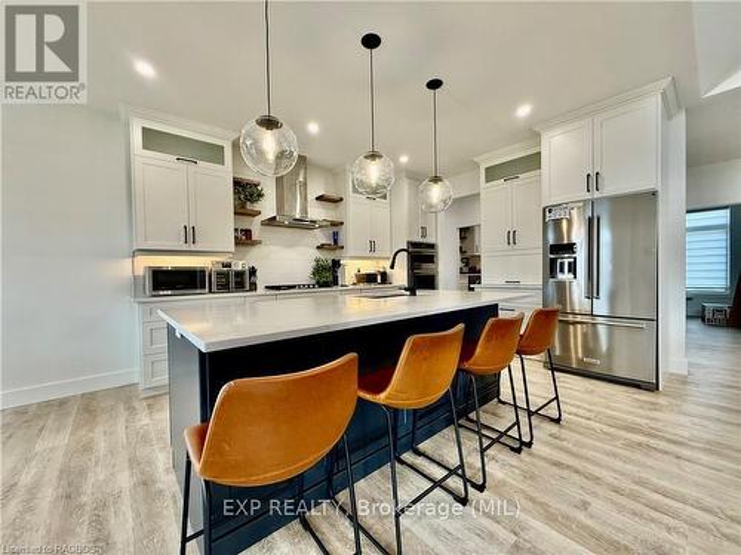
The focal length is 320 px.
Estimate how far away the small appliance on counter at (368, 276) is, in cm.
523.4
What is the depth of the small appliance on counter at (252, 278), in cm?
389.6
